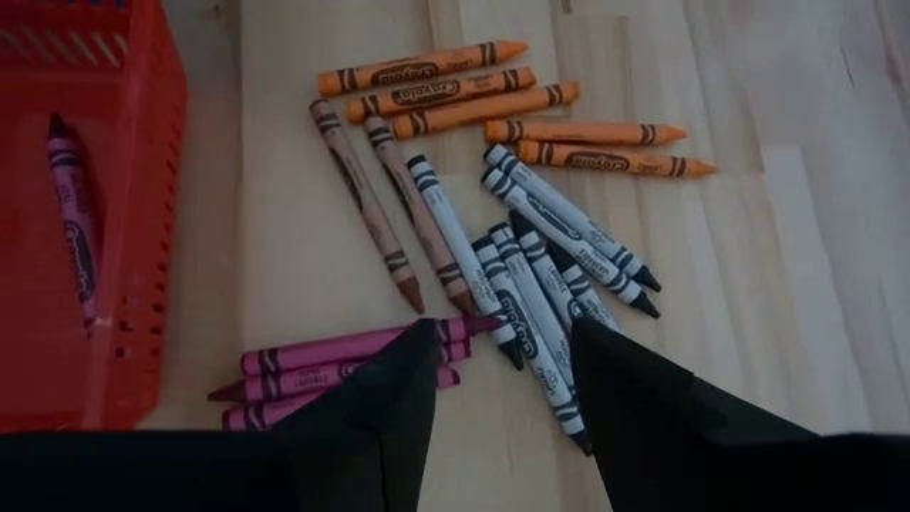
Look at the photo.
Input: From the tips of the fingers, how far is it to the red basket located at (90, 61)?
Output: 180 mm from the fingertips.
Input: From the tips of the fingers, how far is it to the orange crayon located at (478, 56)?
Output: 135 mm from the fingertips.
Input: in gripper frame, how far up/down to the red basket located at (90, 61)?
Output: The gripper should go 64 mm up.
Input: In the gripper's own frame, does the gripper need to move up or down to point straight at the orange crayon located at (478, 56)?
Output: Move up.
